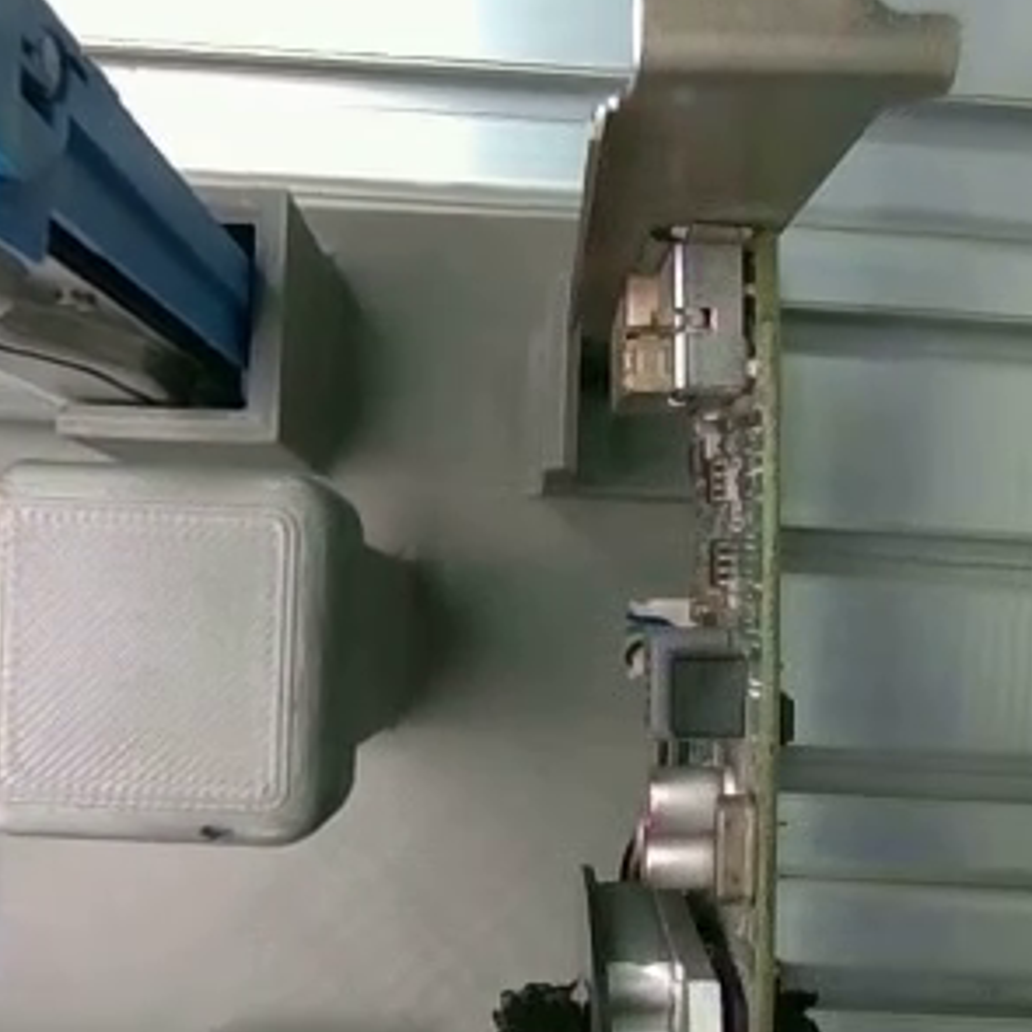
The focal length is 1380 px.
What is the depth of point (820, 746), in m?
0.251
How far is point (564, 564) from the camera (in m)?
0.245
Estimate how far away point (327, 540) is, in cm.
10.6
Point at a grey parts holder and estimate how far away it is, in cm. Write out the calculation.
Location: (183, 634)
Endpoints: (183, 837), (194, 470)
Size in the image = √((194 − 183)² + (837 − 470)²) = 367 px
Real size ≈ 2.8 cm
Distance = focal length × real size ÷ size in the image = 1380 × 2.8 ÷ 367 = 10.5 cm
